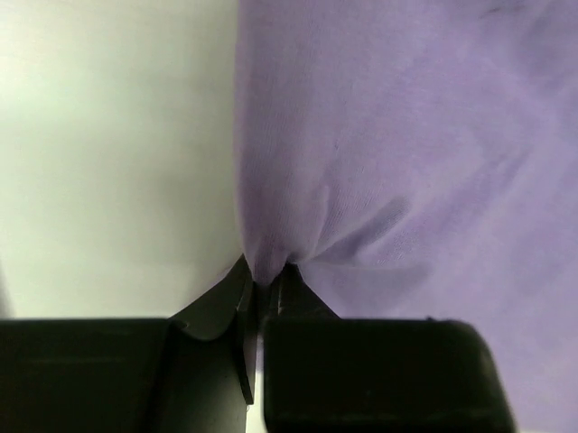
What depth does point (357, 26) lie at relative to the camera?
10.7 centimetres

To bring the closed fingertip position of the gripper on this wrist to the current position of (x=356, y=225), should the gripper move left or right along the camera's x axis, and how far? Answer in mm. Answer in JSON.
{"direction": "right", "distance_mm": 34}

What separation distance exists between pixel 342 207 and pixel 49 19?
0.383 feet

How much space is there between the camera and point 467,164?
0.427 ft

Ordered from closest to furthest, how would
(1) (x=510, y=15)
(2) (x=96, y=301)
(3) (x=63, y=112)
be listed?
(1) (x=510, y=15)
(3) (x=63, y=112)
(2) (x=96, y=301)

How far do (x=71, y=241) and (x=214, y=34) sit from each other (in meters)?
0.112

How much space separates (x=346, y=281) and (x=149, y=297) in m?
0.099

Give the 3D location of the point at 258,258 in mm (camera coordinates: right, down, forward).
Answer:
(-9, 14, 131)

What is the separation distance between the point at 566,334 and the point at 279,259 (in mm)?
170

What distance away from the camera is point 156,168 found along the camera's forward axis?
141 mm

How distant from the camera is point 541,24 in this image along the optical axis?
4.24 inches

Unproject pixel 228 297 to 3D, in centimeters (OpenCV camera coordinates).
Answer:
(-1.4, 2.1, 9.4)

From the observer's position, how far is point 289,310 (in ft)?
0.276

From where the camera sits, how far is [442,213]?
0.460 ft

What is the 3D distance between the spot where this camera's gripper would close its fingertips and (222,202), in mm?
31

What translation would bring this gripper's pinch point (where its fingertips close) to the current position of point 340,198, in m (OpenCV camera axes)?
(0.027, -0.025, -0.017)

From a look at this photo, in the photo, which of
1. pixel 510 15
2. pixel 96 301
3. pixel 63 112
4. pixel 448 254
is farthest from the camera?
pixel 96 301

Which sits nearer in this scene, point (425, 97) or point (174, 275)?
point (425, 97)

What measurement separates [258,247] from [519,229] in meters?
0.113

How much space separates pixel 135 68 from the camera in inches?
4.75

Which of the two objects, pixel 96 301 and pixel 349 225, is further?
pixel 96 301

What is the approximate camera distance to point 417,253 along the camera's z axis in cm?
15.0

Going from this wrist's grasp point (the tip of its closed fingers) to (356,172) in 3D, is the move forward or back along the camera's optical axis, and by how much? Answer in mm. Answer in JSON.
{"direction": "back", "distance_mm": 21}

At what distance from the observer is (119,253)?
6.51 inches

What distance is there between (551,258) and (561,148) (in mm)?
57

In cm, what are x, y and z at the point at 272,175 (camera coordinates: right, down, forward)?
(-0.4, -1.7, 13.2)
